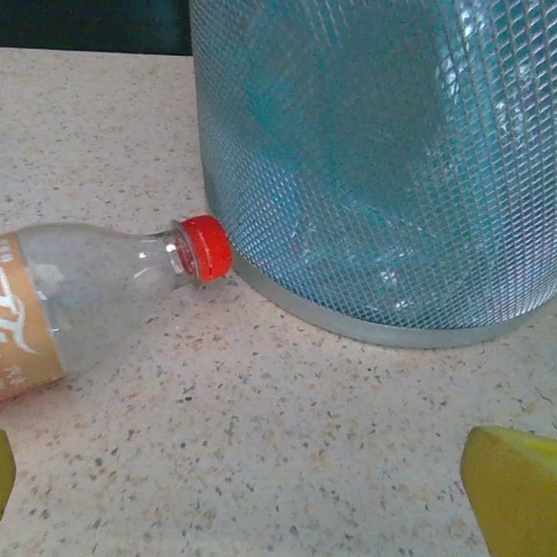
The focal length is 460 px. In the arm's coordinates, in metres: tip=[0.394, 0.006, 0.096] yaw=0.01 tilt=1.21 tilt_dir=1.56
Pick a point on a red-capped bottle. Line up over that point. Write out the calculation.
Red-capped bottle: at (31, 319)
Going straight down, the gripper lands at: (220, 555)
Gap right in the image: about -0.068 m
Gap up in the image: about 0.060 m
Image right, in the arm's axes = (cos(yaw), sin(yaw)) = (cos(0.01), sin(0.01)) = (1.000, 0.010)
Image up, in the arm's axes = (-sin(yaw), cos(yaw)) = (-0.010, 1.000)
Move = gap right * image right + gap up * image up = -0.068 * (1.000, 0.010) + 0.060 * (-0.010, 1.000) = (-0.069, 0.059) m
Goal = tip + move = (0.394, 0.006) + (-0.069, 0.059) = (0.325, 0.065) m
Distance to move = sqrt((-0.069)^2 + 0.059^2) = 0.091 m
Lined up before moving (within 0.02 m)? 0.091 >= 0.02, so no
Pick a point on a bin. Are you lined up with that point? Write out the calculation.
Bin: at (402, 152)
Going straight down, the gripper lands at: (220, 555)
Gap right in the image: about 0.057 m
Gap up in the image: about 0.099 m
Image right, in the arm's axes = (cos(yaw), sin(yaw)) = (cos(0.01), sin(0.01)) = (1.000, 0.010)
Image up, in the arm's axes = (-sin(yaw), cos(yaw)) = (-0.010, 1.000)
Move = gap right * image right + gap up * image up = 0.057 * (1.000, 0.010) + 0.099 * (-0.010, 1.000) = (0.056, 0.100) m
Goal = tip + move = (0.394, 0.006) + (0.056, 0.100) = (0.450, 0.106) m
Distance to move = sqrt(0.056^2 + 0.100^2) = 0.115 m
Lined up (within 0.02 m)? 0.115 >= 0.02, so no
